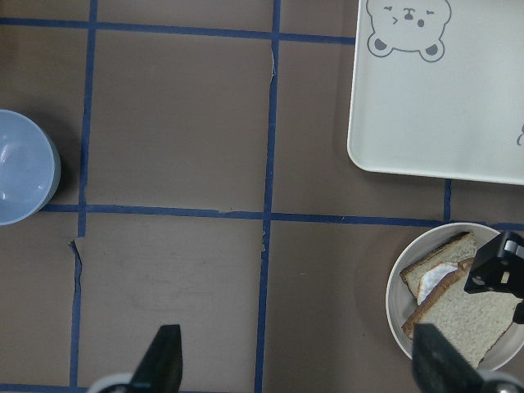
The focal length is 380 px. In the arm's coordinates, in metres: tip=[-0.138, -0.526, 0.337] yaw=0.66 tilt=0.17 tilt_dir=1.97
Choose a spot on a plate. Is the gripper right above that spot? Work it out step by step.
Plate: at (401, 303)
Going straight down, the gripper lands at: (265, 254)
Offset right in the picture ≈ 0.178 m
Offset up in the picture ≈ -0.069 m
Picture right, in the arm's axes = (cos(yaw), sin(yaw)) = (cos(0.66), sin(0.66)) = (0.790, 0.613)
Picture up, in the arm's axes = (-sin(yaw), cos(yaw)) = (-0.613, 0.790)
Move = offset right × picture right + offset up × picture up = 0.178 × (0.790, 0.613) + (-0.069) × (-0.613, 0.790) = (0.183, 0.055) m
Target = tip + move = (-0.138, -0.526) + (0.183, 0.055) = (0.045, -0.471) m
Length of the move = √(0.183² + 0.055²) = 0.191 m
Lined up (within 0.02 m)? 0.191 ≥ 0.02, so no
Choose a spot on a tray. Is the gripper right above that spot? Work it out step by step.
Tray: at (437, 110)
Going straight down, the gripper lands at: (265, 254)
Offset right in the picture ≈ 0.233 m
Offset up in the picture ≈ 0.186 m
Picture right, in the arm's axes = (cos(yaw), sin(yaw)) = (cos(0.66), sin(0.66)) = (0.790, 0.613)
Picture up, in the arm's axes = (-sin(yaw), cos(yaw)) = (-0.613, 0.790)
Move = offset right × picture right + offset up × picture up = 0.233 × (0.790, 0.613) + 0.186 × (-0.613, 0.790) = (0.070, 0.290) m
Target = tip + move = (-0.138, -0.526) + (0.070, 0.290) = (-0.068, -0.236) m
Length of the move = √(0.070² + 0.290²) = 0.298 m
Lined up (within 0.02 m)? 0.298 ≥ 0.02, so no
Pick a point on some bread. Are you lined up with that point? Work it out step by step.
Bread: at (472, 321)
Going straight down, the gripper lands at: (265, 254)
Offset right in the picture ≈ 0.251 m
Offset up in the picture ≈ -0.085 m
Picture right, in the arm's axes = (cos(yaw), sin(yaw)) = (cos(0.66), sin(0.66)) = (0.790, 0.613)
Picture up, in the arm's axes = (-sin(yaw), cos(yaw)) = (-0.613, 0.790)
Move = offset right × picture right + offset up × picture up = 0.251 × (0.790, 0.613) + (-0.085) × (-0.613, 0.790) = (0.250, 0.087) m
Target = tip + move = (-0.138, -0.526) + (0.250, 0.087) = (0.112, -0.439) m
Length of the move = √(0.250² + 0.087²) = 0.265 m
Lined up (within 0.02 m)? 0.265 ≥ 0.02, so no
